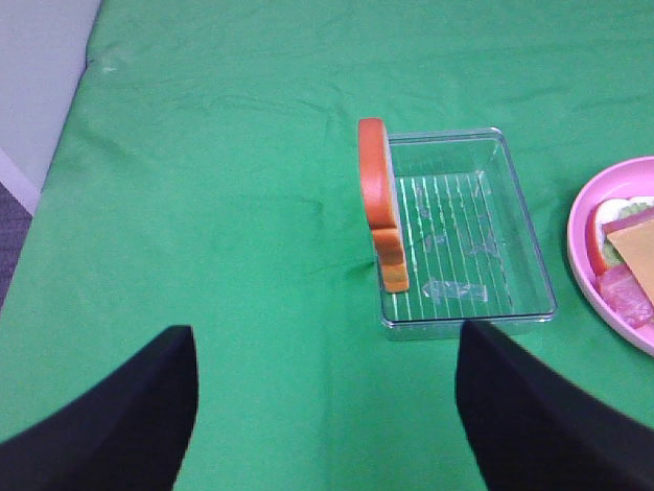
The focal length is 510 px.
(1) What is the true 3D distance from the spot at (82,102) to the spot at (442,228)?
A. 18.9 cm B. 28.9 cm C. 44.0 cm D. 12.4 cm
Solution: C. 44.0 cm
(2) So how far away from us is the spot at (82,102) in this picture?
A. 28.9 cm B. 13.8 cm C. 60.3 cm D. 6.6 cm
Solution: C. 60.3 cm
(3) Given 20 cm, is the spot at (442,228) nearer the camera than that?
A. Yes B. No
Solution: B. No
